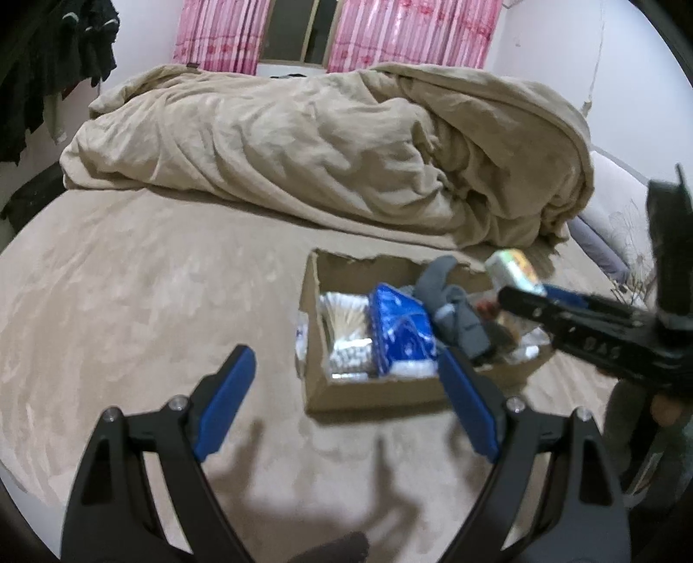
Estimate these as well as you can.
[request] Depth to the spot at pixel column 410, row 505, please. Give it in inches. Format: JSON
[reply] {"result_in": 5.7}
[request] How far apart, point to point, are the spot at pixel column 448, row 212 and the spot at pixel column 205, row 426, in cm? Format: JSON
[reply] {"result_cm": 44.3}
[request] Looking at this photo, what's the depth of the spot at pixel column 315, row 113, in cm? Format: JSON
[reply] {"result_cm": 34.8}
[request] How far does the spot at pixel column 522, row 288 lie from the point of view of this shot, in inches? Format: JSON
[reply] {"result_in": 6.3}
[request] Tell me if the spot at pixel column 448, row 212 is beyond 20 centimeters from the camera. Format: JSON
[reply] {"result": true}
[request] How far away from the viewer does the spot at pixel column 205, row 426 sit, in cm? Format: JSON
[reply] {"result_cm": 6.5}
